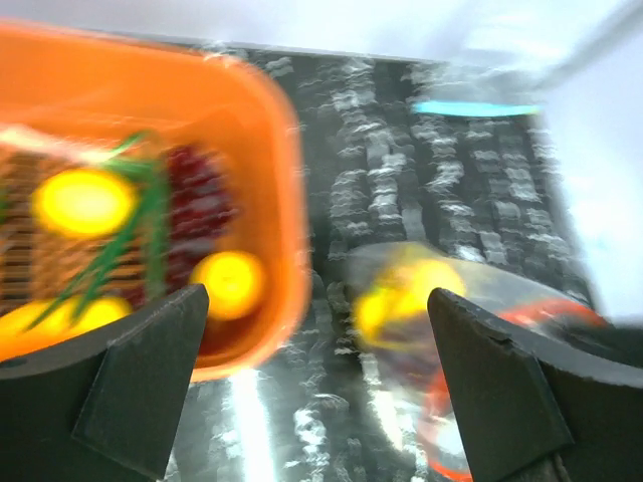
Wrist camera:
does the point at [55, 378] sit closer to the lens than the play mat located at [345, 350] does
no play mat in this image
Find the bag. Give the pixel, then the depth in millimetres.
[402, 292], 430 mm
